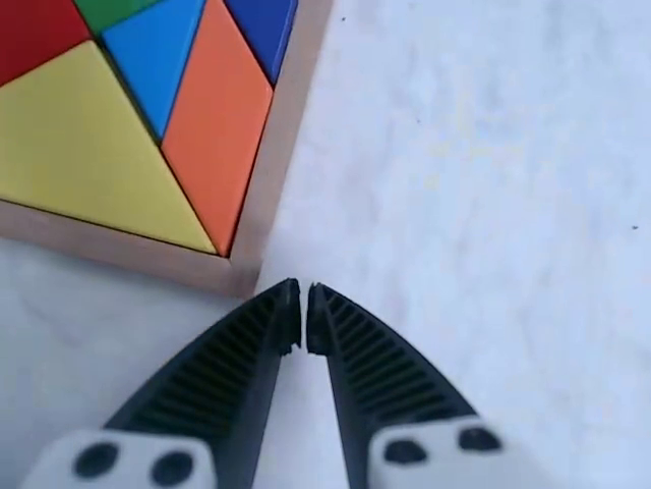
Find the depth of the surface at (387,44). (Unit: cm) About 14.0cm from the camera.
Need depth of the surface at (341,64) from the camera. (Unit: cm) About 13.8cm.
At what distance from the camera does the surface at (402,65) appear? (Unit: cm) Estimated at 13.9cm.
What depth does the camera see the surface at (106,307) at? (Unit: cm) About 12.9cm from the camera.
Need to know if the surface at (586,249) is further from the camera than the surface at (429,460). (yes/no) Yes
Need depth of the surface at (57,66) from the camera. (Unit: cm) 12.5cm or so.
